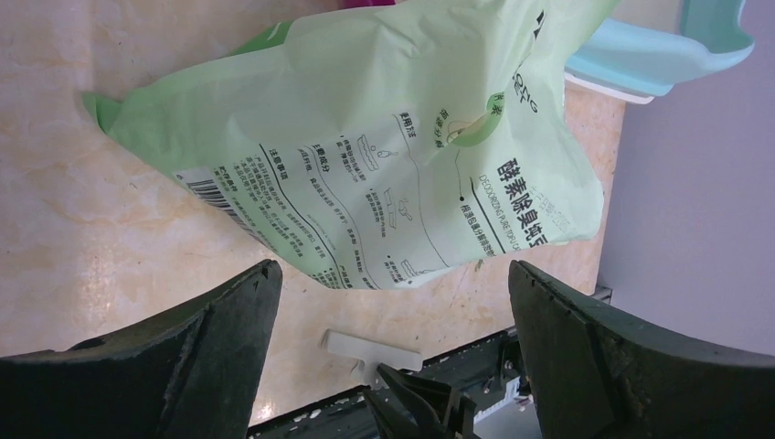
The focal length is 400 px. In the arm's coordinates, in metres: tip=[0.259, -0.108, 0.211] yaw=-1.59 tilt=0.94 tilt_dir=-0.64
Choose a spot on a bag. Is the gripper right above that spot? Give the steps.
Bag: at (369, 136)
Spot straight below the gripper: (271, 227)
Offset right in the picture ≈ 0.030 m
Offset up in the picture ≈ 0.053 m
Picture right, in the arm's axes = (cos(yaw), sin(yaw)) = (cos(-1.59), sin(-1.59)) = (-0.019, -1.000)
Picture up, in the arm's axes = (-sin(yaw), cos(yaw)) = (1.000, -0.019)
Move = offset right * picture right + offset up * picture up = 0.030 * (-0.019, -1.000) + 0.053 * (1.000, -0.019) = (0.052, -0.031) m
Goal = tip + move = (0.259, -0.108) + (0.052, -0.031) = (0.311, -0.139) m
Distance to move = sqrt(0.052^2 + (-0.031)^2) = 0.061 m
Lined up (within 0.02 m)? 0.061 >= 0.02, so no
